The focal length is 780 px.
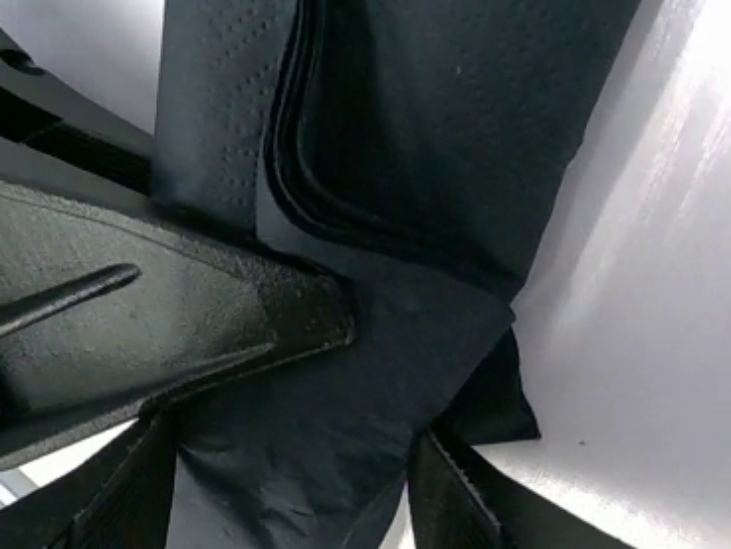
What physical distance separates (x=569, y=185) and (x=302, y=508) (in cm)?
7.2

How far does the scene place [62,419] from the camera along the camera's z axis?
14.0 cm

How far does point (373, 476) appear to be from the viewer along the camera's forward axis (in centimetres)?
13.6

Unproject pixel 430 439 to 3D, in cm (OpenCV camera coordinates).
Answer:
(1.1, 2.8, 13.0)

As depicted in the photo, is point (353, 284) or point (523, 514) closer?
point (523, 514)

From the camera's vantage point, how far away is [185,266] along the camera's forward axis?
0.399 feet

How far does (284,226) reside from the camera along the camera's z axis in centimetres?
12.0

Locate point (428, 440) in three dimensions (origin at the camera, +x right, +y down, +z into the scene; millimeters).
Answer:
(10, 28, 130)

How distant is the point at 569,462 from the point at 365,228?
0.184ft

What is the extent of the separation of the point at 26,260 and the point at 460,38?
0.078m

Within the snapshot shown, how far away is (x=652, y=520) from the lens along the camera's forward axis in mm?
132

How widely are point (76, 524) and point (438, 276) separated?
63 mm

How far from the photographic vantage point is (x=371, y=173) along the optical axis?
0.124m

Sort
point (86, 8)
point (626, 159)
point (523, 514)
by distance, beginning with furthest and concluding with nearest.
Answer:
point (86, 8) > point (626, 159) > point (523, 514)

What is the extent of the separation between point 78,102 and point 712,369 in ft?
0.423

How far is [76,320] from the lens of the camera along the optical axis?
0.130 metres

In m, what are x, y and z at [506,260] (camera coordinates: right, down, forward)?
(0.022, -0.002, 0.127)

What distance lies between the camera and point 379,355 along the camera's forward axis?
0.418 feet

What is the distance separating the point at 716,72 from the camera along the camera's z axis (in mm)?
106

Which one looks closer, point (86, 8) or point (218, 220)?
point (218, 220)

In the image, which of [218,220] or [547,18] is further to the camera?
[218,220]

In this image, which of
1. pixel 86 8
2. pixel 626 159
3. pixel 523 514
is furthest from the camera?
pixel 86 8
